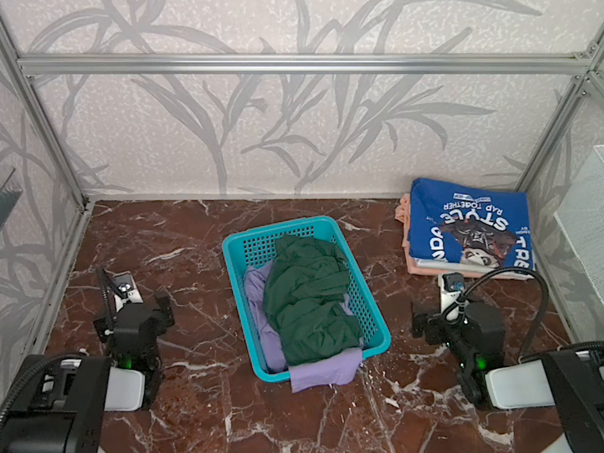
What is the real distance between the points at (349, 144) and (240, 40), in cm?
37.6
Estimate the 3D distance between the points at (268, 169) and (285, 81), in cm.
25.7
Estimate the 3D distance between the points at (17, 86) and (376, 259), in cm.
88.8
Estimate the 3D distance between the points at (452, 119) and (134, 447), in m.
0.991
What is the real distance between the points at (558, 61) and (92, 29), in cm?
96.5
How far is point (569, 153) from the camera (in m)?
1.091
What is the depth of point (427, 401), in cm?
89.4
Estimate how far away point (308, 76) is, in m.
1.023
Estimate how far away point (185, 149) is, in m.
1.170
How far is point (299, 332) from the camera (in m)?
0.900
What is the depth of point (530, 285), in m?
1.065
